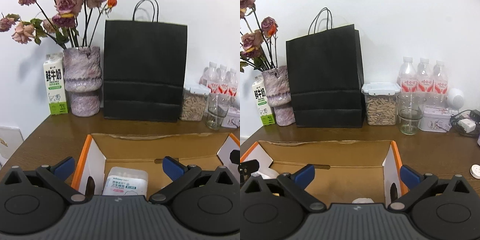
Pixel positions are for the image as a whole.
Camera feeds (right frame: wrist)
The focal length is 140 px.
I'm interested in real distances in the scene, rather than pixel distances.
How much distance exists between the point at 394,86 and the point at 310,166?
0.395 m

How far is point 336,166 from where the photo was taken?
29.4cm

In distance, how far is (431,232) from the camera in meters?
0.032

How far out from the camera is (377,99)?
0.424 metres

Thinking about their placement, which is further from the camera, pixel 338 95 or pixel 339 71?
pixel 338 95

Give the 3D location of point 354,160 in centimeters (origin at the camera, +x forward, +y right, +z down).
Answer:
(28.1, -1.1, 8.4)

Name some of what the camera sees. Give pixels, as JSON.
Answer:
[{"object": "glass", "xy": [410, 112]}, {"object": "white crumpled wad", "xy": [362, 200]}]

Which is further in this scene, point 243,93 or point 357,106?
point 243,93

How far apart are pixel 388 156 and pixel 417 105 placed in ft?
0.764

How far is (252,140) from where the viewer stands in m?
0.434

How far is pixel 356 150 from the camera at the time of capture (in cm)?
27.2

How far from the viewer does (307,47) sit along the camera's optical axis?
382mm

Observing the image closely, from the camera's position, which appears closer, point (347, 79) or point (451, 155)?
point (451, 155)

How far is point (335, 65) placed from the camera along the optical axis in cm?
39.1

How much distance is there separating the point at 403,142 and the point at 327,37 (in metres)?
0.389

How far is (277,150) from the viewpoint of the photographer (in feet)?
0.951

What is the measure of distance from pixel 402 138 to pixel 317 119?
294 mm

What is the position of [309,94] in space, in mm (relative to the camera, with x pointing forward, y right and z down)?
(444, -173, -91)
